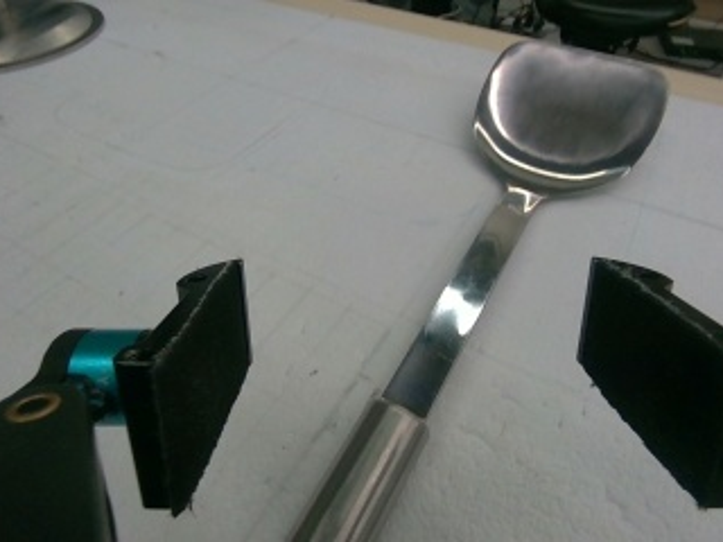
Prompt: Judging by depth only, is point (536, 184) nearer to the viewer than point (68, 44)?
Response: yes

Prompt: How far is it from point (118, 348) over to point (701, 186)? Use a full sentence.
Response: The Euclidean distance from point (118, 348) to point (701, 186) measures 27.7 centimetres.

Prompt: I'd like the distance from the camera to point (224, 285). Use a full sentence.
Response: The picture puts point (224, 285) at a depth of 8.9 centimetres.

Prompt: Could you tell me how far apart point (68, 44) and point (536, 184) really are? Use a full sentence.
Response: The 3D distance between point (68, 44) and point (536, 184) comes to 36.6 centimetres.

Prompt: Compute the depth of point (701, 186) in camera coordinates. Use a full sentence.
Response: The camera is separated from point (701, 186) by 24.7 centimetres.

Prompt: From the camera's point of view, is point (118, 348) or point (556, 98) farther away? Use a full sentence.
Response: Of point (556, 98) and point (118, 348), the more distant from the viewpoint is point (556, 98).

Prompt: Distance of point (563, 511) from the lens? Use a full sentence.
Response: The distance between the camera and point (563, 511) comes out to 14.4 centimetres.

